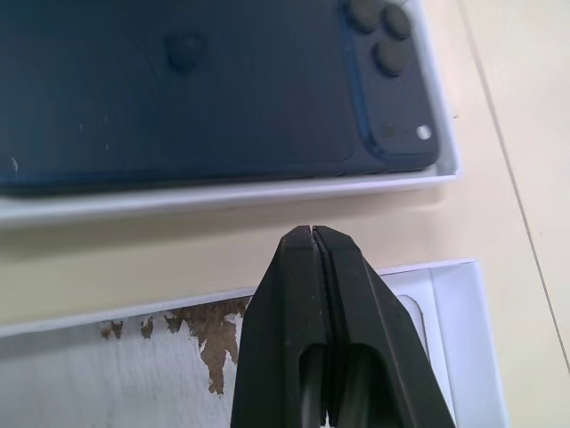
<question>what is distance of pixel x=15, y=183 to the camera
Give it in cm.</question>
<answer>9.1 cm, roughly.</answer>
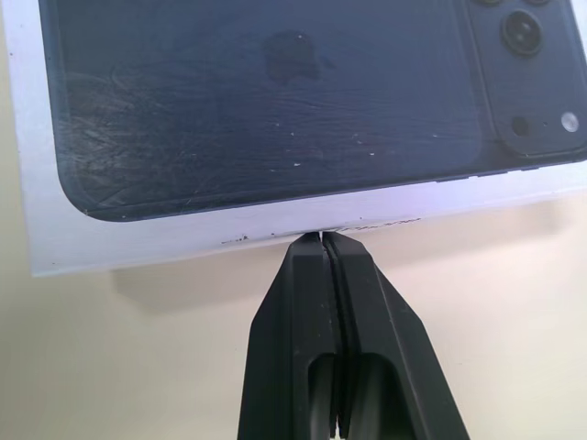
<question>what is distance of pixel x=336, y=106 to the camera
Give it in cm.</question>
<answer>10.1 cm, roughly.</answer>
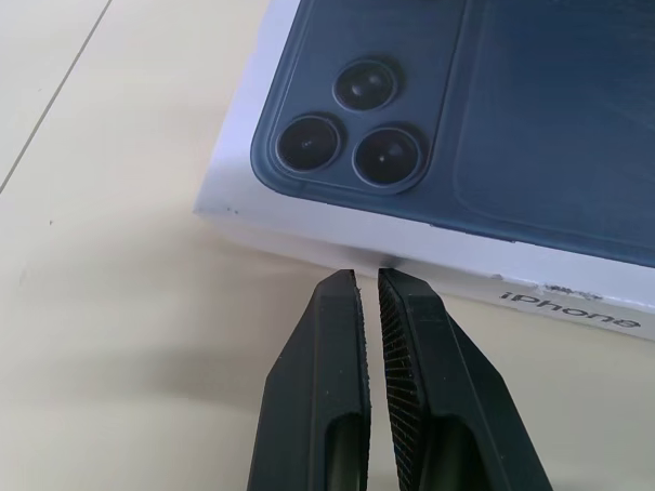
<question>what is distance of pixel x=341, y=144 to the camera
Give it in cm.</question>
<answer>9.8 cm, roughly.</answer>
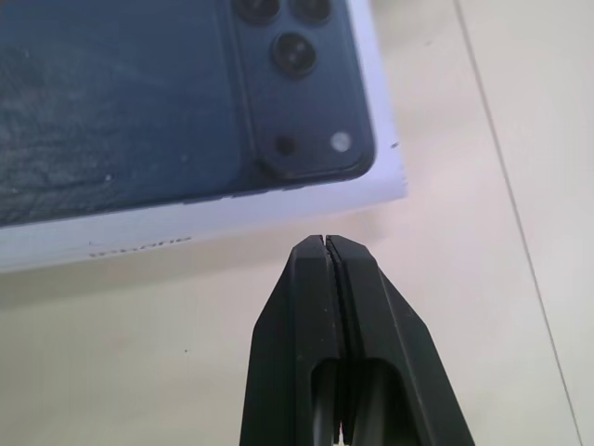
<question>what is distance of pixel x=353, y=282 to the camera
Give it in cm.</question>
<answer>7.1 cm, roughly.</answer>
